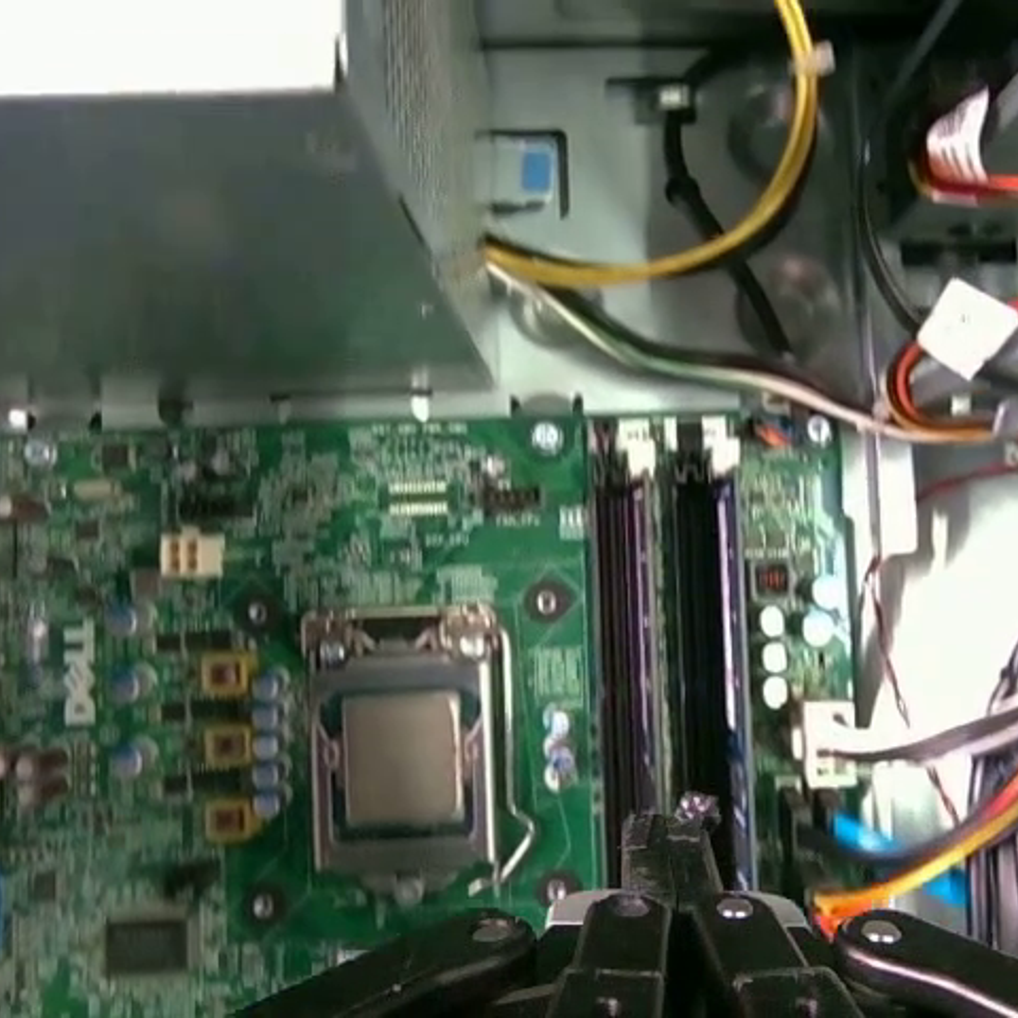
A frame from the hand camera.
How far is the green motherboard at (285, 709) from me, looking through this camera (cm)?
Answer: 21.5
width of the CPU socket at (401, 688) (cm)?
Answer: 4.6
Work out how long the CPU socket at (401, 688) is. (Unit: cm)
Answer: 6.8
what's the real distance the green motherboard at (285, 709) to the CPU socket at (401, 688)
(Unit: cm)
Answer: 3.1
